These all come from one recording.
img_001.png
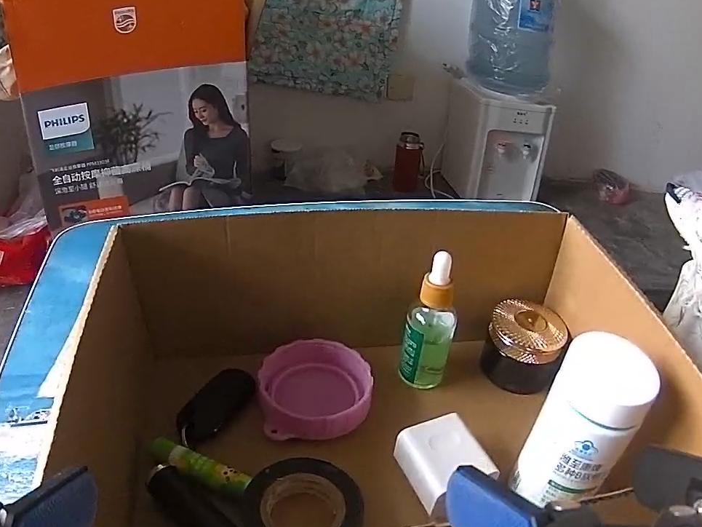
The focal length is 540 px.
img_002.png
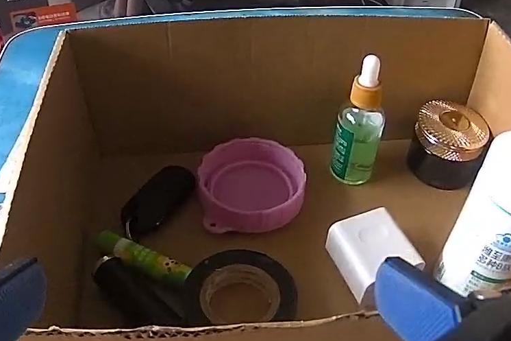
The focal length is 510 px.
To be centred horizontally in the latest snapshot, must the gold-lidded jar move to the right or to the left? left
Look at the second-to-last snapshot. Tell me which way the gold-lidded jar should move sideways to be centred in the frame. left
